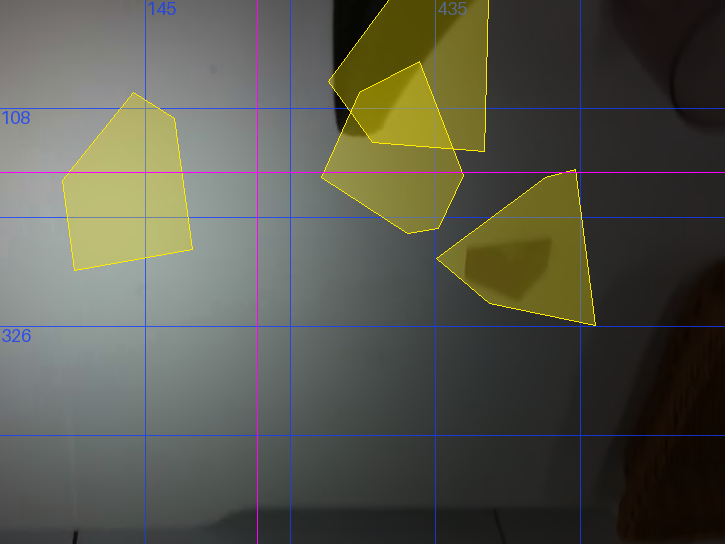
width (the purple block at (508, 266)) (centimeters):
4.0
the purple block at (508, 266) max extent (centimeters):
5.7
